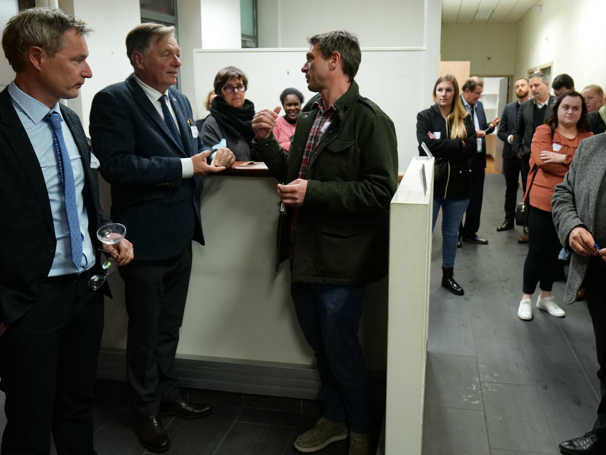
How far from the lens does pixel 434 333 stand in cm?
312

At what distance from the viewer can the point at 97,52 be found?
19.0 feet

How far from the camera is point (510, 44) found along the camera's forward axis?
1274 cm

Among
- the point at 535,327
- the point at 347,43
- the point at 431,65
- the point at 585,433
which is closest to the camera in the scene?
the point at 347,43

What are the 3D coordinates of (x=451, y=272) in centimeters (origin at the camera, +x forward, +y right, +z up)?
(378, 111, -33)

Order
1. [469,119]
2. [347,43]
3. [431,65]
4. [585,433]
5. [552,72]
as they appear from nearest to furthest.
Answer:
[347,43], [585,433], [469,119], [431,65], [552,72]

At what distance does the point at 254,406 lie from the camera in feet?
7.97

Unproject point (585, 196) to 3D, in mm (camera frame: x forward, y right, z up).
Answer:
(1741, 1002, 109)

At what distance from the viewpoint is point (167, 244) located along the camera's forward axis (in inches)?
78.2

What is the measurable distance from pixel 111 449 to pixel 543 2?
10.3 meters

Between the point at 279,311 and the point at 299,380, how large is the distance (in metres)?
0.33

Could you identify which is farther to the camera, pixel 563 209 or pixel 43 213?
pixel 563 209

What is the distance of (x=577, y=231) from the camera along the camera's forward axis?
5.51 ft

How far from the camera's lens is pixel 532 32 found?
10.3 m

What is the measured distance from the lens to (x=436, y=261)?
452 centimetres

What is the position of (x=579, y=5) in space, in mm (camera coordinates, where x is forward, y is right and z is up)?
(6658, 3784, 3029)

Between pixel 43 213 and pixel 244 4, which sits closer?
pixel 43 213

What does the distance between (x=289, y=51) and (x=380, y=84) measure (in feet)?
3.59

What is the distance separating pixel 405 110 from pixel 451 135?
1942 millimetres

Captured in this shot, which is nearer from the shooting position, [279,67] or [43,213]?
[43,213]

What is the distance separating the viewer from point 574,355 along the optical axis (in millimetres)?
2780

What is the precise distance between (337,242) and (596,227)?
2.96ft

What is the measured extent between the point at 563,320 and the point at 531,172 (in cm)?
98
